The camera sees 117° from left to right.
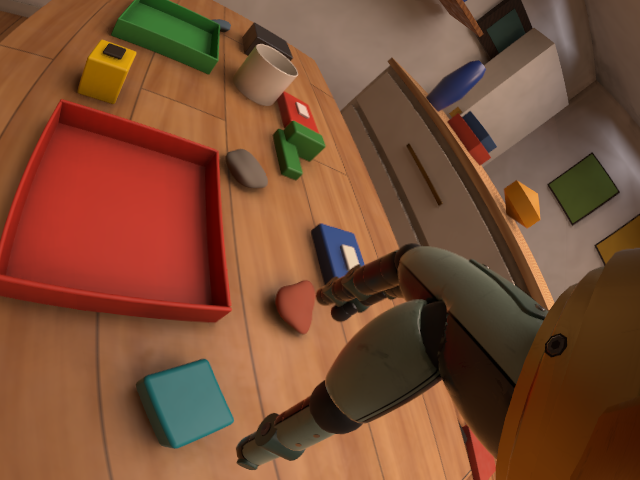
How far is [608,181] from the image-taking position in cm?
241.0

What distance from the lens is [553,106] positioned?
7.492ft

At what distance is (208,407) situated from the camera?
174 mm

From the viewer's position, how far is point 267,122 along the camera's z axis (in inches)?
19.10

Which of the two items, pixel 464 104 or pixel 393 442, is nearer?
pixel 393 442

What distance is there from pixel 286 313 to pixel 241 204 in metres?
0.138

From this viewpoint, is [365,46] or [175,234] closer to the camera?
[175,234]

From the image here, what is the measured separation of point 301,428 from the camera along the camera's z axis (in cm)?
8.6

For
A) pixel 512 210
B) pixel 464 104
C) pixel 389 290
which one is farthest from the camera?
pixel 464 104

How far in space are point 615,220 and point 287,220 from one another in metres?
3.811

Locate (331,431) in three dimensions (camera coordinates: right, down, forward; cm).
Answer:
(0.3, 5.7, 8.1)

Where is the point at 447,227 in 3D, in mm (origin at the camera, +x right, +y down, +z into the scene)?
(511, -50, 1186)

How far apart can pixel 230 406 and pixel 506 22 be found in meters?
3.010

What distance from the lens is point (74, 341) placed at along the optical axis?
160 millimetres

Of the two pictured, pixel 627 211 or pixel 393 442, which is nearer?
pixel 393 442

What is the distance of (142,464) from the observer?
147 millimetres

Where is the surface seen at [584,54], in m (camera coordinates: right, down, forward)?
(2.976, -2.087, 2.179)

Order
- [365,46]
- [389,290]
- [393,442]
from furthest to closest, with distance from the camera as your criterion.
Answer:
[365,46] → [393,442] → [389,290]

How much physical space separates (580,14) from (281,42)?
133.10 inches

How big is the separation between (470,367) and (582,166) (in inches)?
160.54

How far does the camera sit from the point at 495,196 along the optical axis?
47.09 inches

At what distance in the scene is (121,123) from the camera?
0.245 m

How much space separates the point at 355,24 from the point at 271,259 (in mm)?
2188
